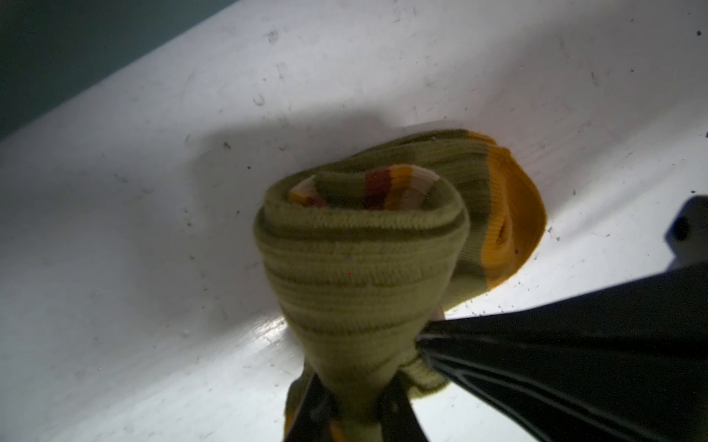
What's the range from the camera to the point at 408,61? 3.9 in
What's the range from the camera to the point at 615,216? 6.1 in
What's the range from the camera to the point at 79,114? 3.0 in
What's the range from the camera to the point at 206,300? 3.9 in
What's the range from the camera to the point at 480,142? 4.2 in
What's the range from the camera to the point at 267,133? 3.6 in
